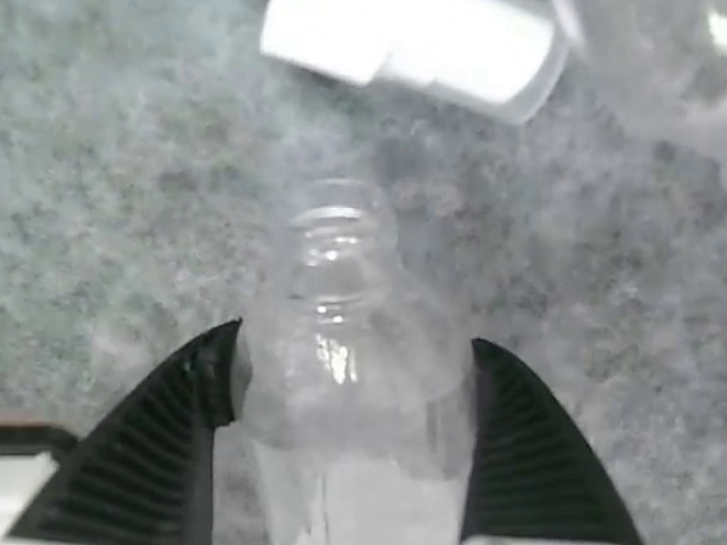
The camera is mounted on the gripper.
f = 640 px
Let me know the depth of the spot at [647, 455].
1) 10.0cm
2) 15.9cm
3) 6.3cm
2)
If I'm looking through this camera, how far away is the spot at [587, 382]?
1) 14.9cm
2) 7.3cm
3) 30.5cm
1)
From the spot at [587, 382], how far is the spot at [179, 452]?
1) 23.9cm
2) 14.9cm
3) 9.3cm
3)
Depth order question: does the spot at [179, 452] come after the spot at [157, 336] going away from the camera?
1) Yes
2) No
2)
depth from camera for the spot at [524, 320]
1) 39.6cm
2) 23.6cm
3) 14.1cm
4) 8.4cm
3)
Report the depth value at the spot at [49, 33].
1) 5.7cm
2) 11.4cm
2)
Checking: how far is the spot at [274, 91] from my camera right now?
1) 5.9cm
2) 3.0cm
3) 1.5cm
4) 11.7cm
4)
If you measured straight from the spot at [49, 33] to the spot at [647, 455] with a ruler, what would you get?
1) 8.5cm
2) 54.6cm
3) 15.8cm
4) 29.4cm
3)
